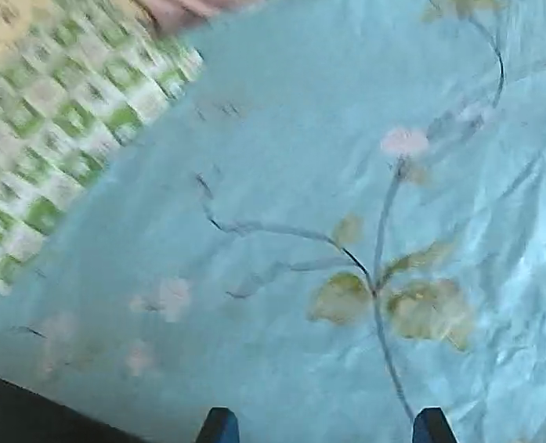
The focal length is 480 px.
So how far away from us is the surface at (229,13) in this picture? 51.8 cm
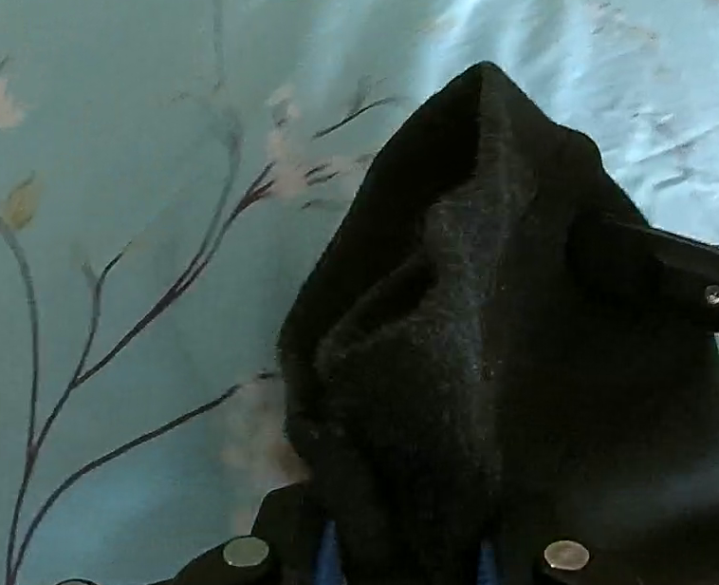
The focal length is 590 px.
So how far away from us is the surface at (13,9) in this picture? 17.1 cm
